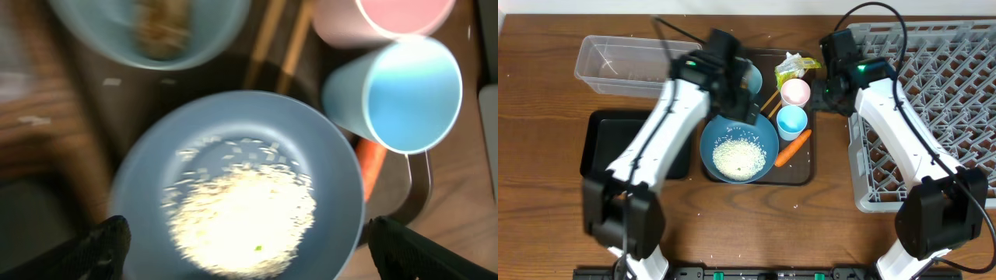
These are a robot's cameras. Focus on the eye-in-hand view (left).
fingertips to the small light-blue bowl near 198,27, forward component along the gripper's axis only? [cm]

14.7 centimeters.

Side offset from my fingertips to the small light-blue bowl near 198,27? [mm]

Left: 41 millimeters.

